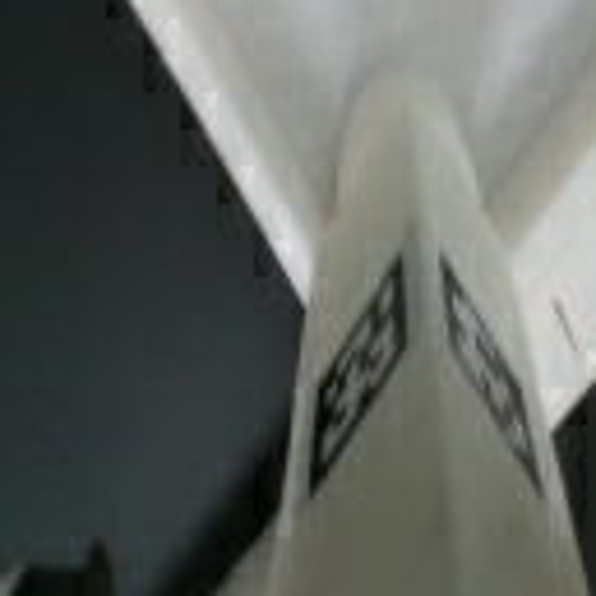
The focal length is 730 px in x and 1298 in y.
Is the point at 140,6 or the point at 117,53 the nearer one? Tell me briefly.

The point at 140,6, by the look of it.

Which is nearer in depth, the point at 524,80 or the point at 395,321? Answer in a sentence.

I'd say the point at 395,321.

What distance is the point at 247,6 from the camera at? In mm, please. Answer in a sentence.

It's 184 millimetres away.

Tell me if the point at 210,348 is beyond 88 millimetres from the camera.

Yes.

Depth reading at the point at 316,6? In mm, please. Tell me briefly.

Estimated at 183 millimetres.

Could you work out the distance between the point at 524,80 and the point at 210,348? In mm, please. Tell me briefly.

Estimated: 95 millimetres.

